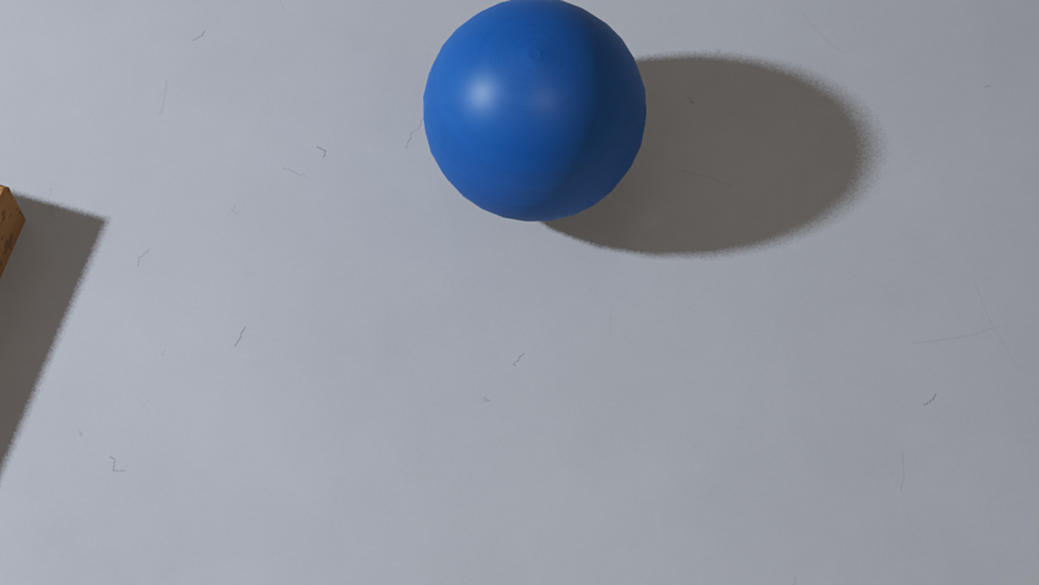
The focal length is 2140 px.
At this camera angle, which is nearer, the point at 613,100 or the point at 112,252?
the point at 613,100

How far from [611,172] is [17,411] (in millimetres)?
162

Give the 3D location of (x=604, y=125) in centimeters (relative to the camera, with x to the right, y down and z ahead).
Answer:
(2.1, -4.1, 52.2)

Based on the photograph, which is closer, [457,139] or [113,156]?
[457,139]

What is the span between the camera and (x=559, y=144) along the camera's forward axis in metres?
0.518

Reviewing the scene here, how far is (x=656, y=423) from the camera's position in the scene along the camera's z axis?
541 millimetres

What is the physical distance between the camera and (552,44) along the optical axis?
20.46 inches

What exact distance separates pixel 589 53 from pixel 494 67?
0.078ft

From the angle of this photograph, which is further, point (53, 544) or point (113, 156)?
point (113, 156)

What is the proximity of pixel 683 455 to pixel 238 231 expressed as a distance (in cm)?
13.1

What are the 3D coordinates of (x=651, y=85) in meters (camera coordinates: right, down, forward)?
(0.036, -0.056, 0.579)

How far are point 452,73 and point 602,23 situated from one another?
4.1 cm

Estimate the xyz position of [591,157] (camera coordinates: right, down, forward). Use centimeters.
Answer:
(1.8, -3.3, 52.3)

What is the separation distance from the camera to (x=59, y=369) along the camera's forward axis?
54.8cm

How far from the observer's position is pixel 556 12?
20.78 inches

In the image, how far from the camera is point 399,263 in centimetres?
55.9

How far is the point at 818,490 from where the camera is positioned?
533 mm

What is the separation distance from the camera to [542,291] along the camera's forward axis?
555 mm

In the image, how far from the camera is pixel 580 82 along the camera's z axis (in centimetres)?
51.8

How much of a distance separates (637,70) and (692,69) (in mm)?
48

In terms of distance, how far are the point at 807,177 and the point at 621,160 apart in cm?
6.2
